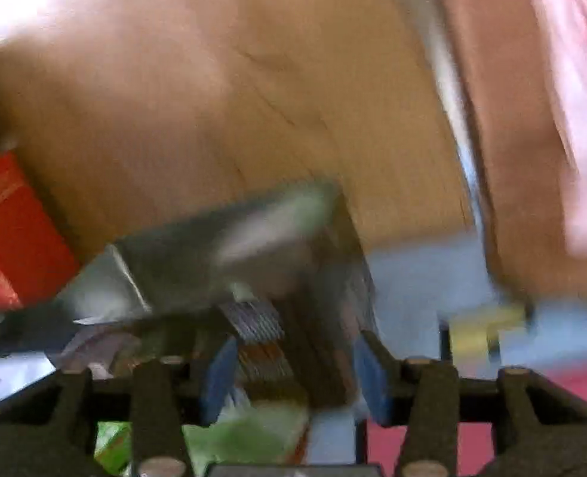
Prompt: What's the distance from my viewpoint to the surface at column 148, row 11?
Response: ~322 millimeters.

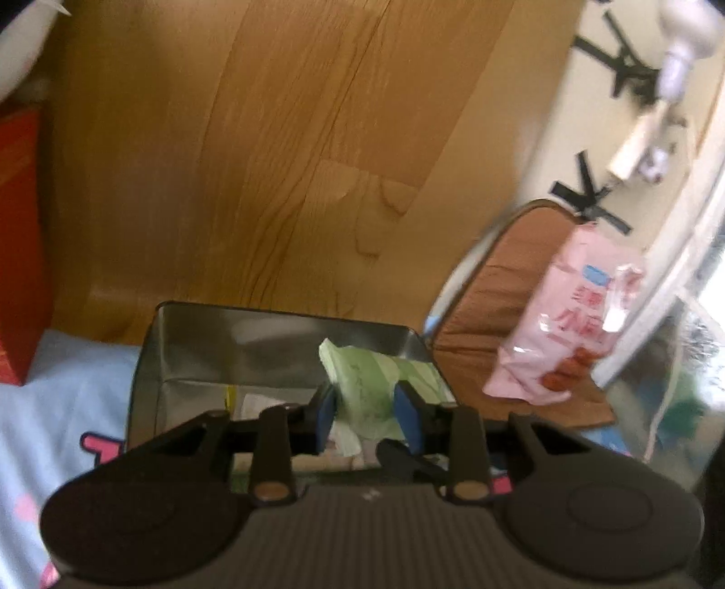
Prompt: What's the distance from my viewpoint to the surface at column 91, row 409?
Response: ~176 millimeters.

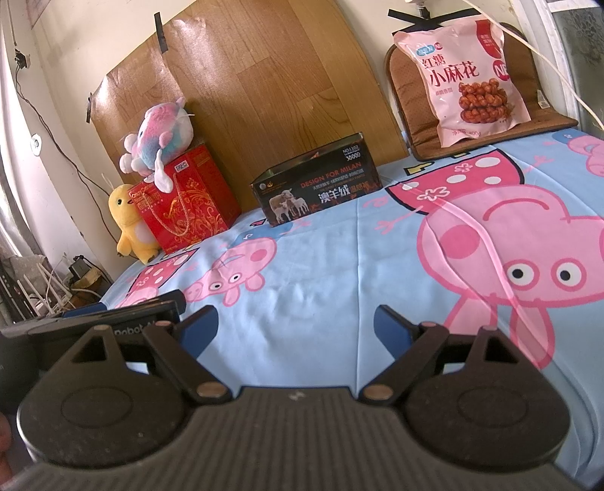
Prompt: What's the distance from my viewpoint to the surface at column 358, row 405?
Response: ~51 millimeters.

